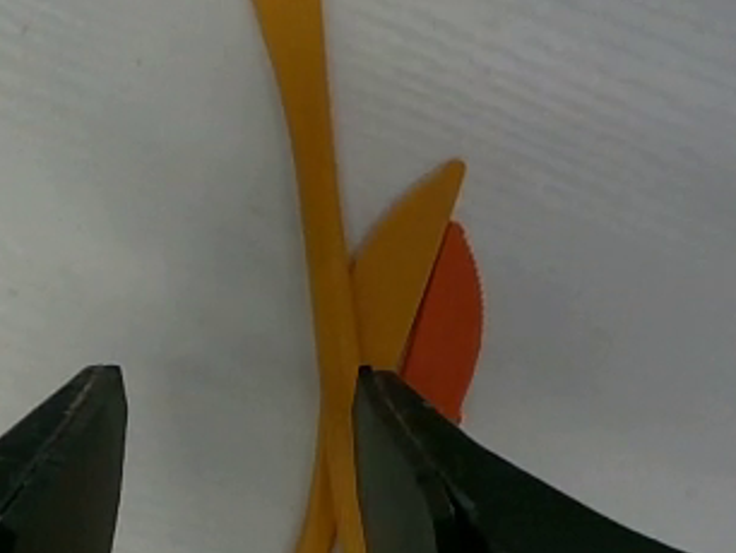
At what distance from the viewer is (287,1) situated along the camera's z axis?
151mm

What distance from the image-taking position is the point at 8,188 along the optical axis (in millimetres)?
154

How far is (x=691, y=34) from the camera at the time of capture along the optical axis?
16.7cm

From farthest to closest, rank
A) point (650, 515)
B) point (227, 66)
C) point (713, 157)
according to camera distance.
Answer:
point (650, 515) > point (713, 157) > point (227, 66)

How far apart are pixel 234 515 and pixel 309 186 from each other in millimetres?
68

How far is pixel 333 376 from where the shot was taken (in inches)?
6.86

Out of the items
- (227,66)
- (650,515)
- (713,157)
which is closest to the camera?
(227,66)

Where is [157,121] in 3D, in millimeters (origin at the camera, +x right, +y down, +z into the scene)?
(-35, -26, 155)

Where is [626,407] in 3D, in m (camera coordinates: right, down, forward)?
(0.049, 0.025, 0.191)

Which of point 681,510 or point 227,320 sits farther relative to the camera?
point 681,510

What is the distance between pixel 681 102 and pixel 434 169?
4.4cm

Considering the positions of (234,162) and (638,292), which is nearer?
(234,162)

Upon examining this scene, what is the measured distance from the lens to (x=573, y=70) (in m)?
0.165

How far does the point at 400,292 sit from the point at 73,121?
2.53 inches

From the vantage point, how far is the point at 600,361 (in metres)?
0.186

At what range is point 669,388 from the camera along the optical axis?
0.191 m

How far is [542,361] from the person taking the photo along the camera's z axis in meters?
0.184

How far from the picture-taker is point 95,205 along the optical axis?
0.519ft

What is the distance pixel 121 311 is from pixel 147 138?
0.104 ft

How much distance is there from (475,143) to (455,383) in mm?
45

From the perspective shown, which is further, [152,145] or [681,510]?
[681,510]

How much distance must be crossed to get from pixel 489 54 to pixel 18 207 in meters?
0.084

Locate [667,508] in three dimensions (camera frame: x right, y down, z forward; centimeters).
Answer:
(5.9, 4.6, 20.1)
